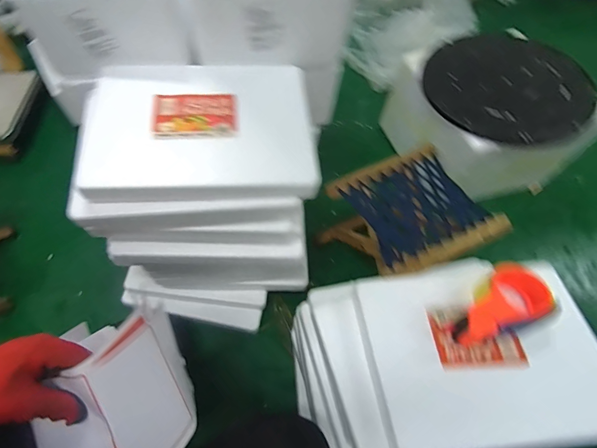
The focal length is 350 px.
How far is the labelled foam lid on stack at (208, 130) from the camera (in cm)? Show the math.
Opposite edges: (77, 141), (314, 138)
Physical size: about 37.8 cm
Apparent size = sqrt((314 - 77)^2 + (141 - 138)^2) = 237 px
Depth = focal length * physical size / apparent size = 350 * 37.8 / 237 = 55.8 cm
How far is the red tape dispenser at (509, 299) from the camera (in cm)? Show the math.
Opposite edges: (451, 333), (552, 294)
Physical size: about 16.6 cm
Apparent size = sqrt((552 - 451)^2 + (333 - 294)^2) = 108 px
Depth = focal length * physical size / apparent size = 350 * 16.6 / 108 = 53.8 cm
